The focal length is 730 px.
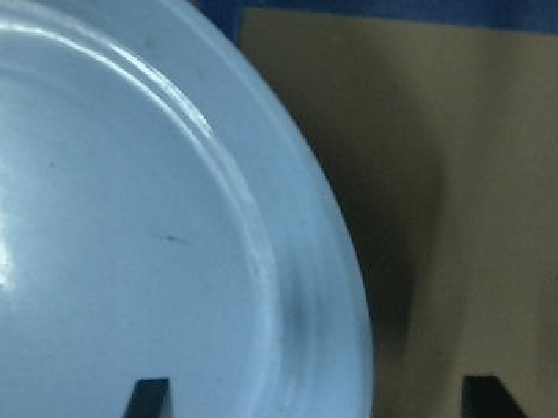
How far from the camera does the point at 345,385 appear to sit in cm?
16.2

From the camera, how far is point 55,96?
0.162 metres

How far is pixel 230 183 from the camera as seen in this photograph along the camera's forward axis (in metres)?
0.162

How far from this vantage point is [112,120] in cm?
16.2

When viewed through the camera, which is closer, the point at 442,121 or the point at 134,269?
the point at 442,121

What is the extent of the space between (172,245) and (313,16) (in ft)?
0.204

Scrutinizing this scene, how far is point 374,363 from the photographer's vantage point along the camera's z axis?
17.6 centimetres

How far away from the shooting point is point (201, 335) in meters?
0.178

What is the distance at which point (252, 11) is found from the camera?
0.153 meters

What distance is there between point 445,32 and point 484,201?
0.037 m

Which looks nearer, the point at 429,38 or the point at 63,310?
the point at 429,38

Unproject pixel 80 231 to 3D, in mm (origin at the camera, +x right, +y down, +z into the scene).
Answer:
(-47, 5, 175)

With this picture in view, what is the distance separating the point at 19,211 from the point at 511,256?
114 millimetres

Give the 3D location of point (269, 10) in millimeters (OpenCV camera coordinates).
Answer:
(-2, -42, 152)

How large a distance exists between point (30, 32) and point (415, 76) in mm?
84

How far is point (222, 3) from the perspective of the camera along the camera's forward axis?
153 millimetres

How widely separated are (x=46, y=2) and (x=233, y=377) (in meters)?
0.097

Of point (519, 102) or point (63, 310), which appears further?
point (63, 310)

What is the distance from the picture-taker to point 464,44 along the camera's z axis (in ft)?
0.485

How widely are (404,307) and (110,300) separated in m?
0.070

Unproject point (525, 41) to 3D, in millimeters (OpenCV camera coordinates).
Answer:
(50, -34, 146)
